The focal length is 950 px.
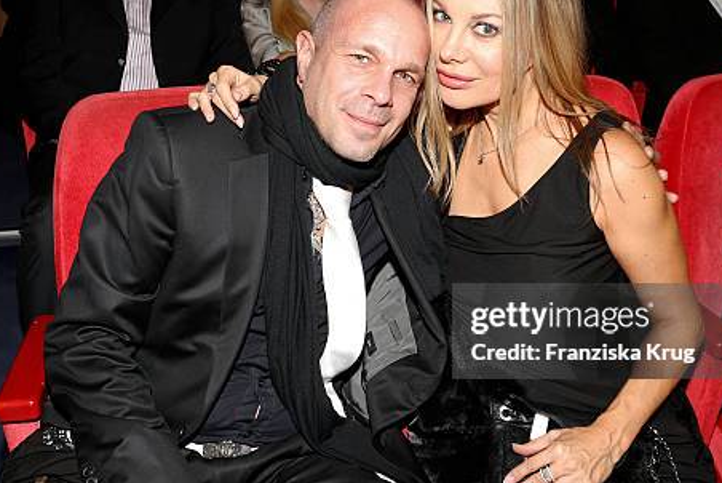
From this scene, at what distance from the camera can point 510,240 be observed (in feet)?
5.76

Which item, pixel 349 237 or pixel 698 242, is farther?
pixel 698 242

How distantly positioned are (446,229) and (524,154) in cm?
21

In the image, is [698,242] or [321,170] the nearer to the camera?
[321,170]

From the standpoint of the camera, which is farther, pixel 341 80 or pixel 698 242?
pixel 698 242

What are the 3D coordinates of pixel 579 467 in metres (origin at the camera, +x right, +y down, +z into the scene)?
(0.36, 0.37, 1.58)

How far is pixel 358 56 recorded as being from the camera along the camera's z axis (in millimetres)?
1593

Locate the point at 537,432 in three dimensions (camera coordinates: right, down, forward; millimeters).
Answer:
(303, 327, 1639)

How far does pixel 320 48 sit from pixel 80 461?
2.61 feet

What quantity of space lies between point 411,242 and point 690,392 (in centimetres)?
64

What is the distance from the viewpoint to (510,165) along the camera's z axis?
1782 millimetres

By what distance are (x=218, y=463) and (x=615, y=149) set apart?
0.89m

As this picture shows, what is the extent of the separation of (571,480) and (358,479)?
36 centimetres

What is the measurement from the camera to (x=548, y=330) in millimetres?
1764

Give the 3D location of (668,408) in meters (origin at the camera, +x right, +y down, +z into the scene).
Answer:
(0.57, 0.31, 1.78)

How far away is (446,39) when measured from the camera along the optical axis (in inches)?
68.1

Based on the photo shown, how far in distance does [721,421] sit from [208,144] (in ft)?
3.77

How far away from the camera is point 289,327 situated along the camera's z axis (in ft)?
5.21

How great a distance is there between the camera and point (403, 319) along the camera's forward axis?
69.1 inches

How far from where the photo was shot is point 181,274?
1590mm

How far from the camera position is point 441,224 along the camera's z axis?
1856 millimetres
